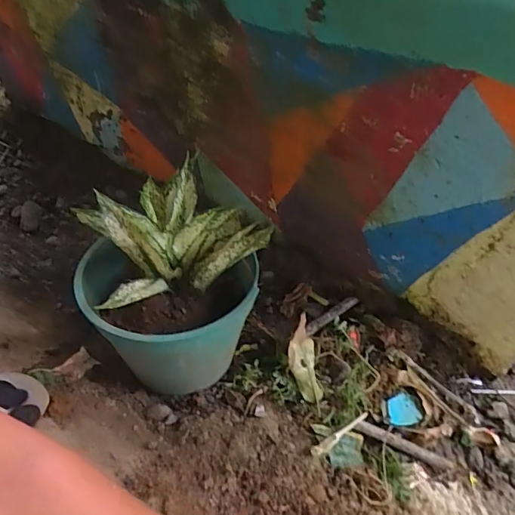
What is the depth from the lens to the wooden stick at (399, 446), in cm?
63.5
